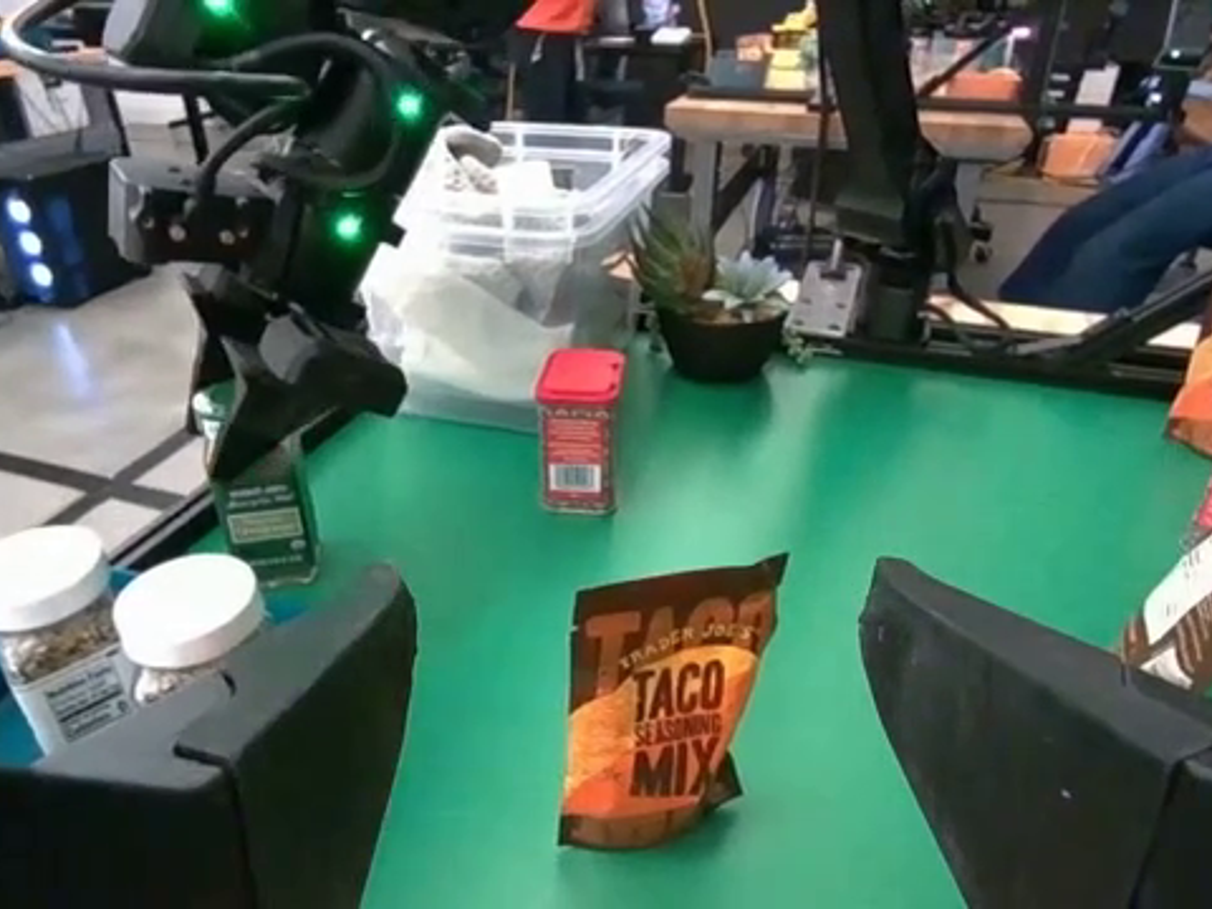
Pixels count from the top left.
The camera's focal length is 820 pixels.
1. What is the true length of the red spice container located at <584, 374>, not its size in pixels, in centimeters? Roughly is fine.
10 cm end to end.
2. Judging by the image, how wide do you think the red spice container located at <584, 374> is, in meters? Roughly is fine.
Around 0.04 m, I'd say.
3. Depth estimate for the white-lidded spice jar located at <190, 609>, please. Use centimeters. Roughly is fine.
28 cm from the camera.
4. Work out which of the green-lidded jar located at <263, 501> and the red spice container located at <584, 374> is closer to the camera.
The green-lidded jar, by the look of it.
